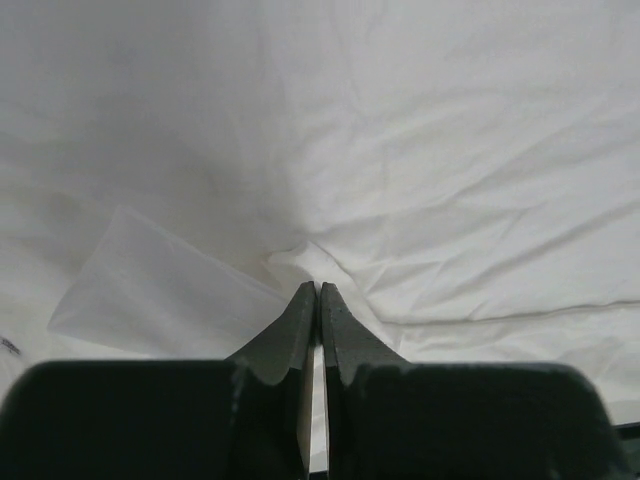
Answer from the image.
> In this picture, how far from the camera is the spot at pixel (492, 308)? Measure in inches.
Estimated at 9.4 inches.
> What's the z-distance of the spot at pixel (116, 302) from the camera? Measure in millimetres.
183 millimetres from the camera.
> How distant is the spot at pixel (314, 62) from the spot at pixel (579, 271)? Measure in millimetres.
Roughly 198 millimetres.
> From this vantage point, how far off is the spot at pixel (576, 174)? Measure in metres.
Approximately 0.185 metres.
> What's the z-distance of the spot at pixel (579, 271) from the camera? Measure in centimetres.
It's roughly 23.0 centimetres from the lens.
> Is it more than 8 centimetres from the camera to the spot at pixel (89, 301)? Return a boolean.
True
